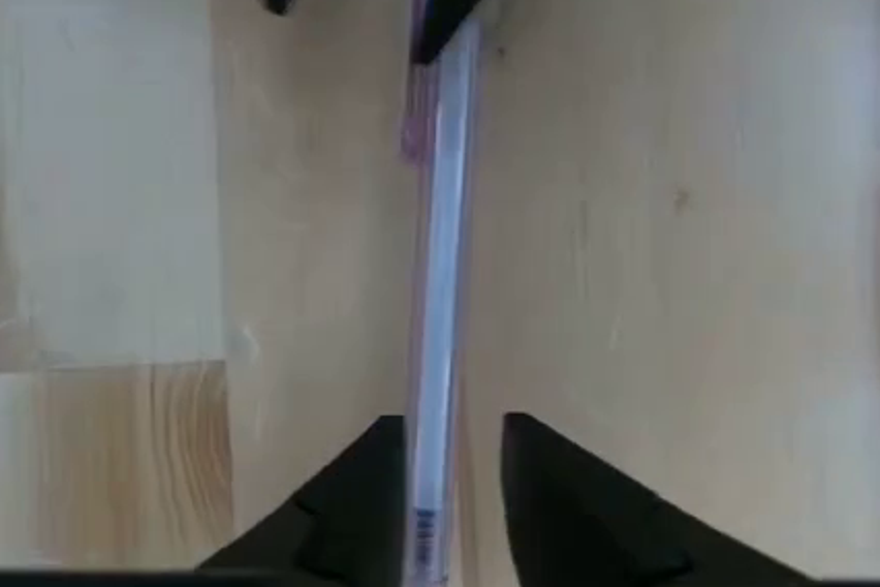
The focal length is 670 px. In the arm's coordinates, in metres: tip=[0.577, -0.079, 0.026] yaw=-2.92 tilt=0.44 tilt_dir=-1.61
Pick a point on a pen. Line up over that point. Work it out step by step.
Pen: pixel (434, 304)
Spot straight below the gripper: (448, 443)
Error right in the image ≈ -0.003 m
Error up in the image ≈ 0.024 m
Image right, in the arm's axes = (cos(yaw), sin(yaw)) = (cos(-2.92), sin(-2.92)) = (-0.976, -0.220)
Image up, in the arm's axes = (-sin(yaw), cos(yaw)) = (0.220, -0.976)
Move = error right × image right + error up × image up = -0.003 × (-0.976, -0.220) + 0.024 × (0.220, -0.976) = (0.008, -0.023) m
Target = tip + move = (0.577, -0.079) + (0.008, -0.023) = (0.585, -0.102) m
Length of the move = √(0.008² + (-0.023)²) = 0.024 m
Already lined up (within 0.02 m)? 0.024 ≥ 0.02, so no
